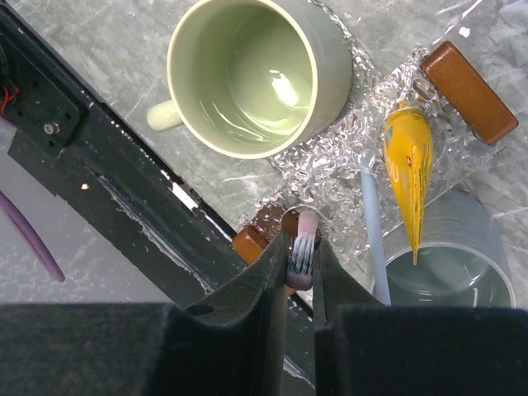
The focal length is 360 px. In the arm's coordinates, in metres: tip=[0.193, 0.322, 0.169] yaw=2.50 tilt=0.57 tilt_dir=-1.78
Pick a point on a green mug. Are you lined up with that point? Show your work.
Green mug: at (259, 65)
Spot straight below the gripper: (360, 153)
Offset right in the image ≈ -0.081 m
Offset up in the image ≈ 0.067 m
Image right, in the arm's axes = (cos(yaw), sin(yaw)) = (cos(2.50), sin(2.50)) = (-0.801, 0.598)
Image up, in the arm's axes = (-sin(yaw), cos(yaw)) = (-0.598, -0.801)
Move = offset right · image right + offset up · image up = -0.081 · (-0.801, 0.598) + 0.067 · (-0.598, -0.801) = (0.025, -0.102) m
Goal = tip + move = (0.193, 0.322) + (0.025, -0.102) = (0.218, 0.220) m
Distance to move = √(0.025² + (-0.102)²) = 0.105 m
Lined up (within 0.02 m)? 0.105 ≥ 0.02, so no
